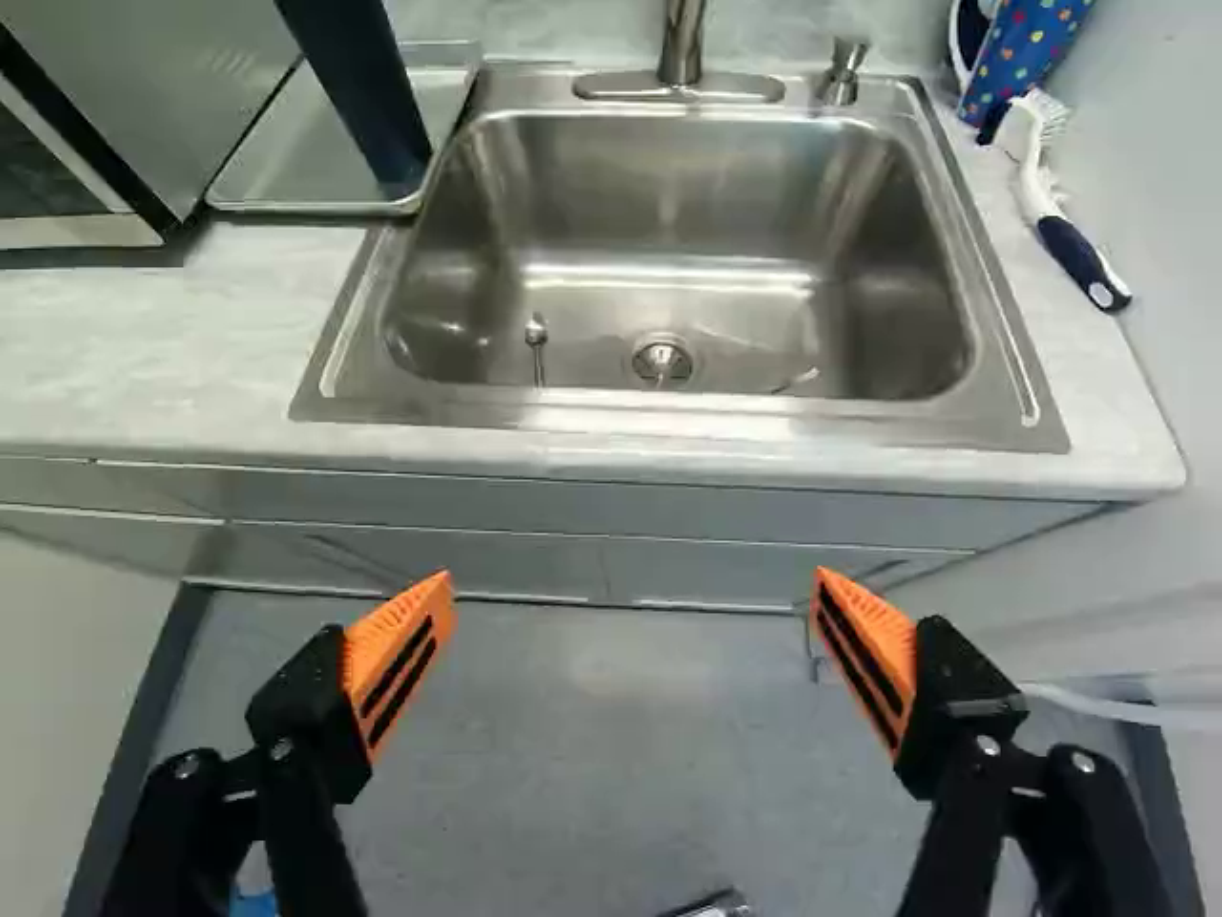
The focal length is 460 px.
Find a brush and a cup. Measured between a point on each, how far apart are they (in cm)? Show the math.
Brush: at (1074, 237), depth ≈ 42.5 cm
Cup: at (359, 92), depth ≈ 42.1 cm
Offset in the image plane ≈ 69.2 cm
Depth offset = 42.5 - 42.1 = 0.4 cm
Total distance = √(offset in the image plane² + depth offset²) = √(69.2² + 0.4²) = 69.2 cm
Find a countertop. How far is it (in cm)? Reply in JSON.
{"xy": [155, 365], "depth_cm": 40.4}
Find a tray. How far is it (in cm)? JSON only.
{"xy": [289, 176], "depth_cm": 47.9}
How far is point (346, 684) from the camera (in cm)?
11.9
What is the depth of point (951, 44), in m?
0.509
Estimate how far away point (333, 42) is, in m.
0.388
